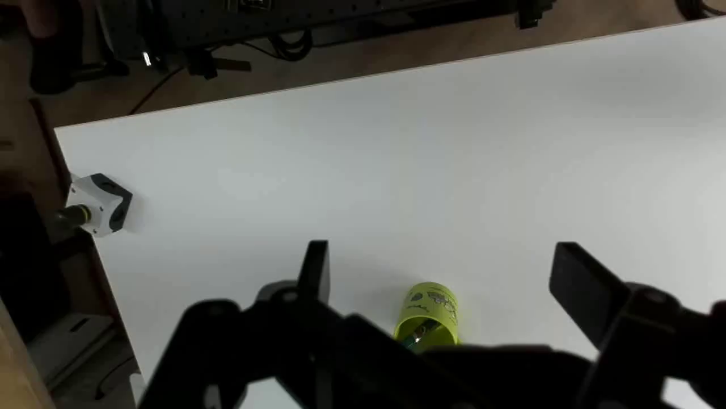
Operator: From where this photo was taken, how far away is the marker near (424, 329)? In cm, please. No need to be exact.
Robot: 58 centimetres.
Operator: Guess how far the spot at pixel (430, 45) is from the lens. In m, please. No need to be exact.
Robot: 1.31 metres.
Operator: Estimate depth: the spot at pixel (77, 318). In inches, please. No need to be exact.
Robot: 76 inches.
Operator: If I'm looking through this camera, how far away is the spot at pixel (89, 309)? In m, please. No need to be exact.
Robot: 1.97 metres.
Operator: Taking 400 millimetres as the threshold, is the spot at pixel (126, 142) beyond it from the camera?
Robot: Yep.
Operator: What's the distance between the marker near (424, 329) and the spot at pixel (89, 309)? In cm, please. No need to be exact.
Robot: 199 centimetres.
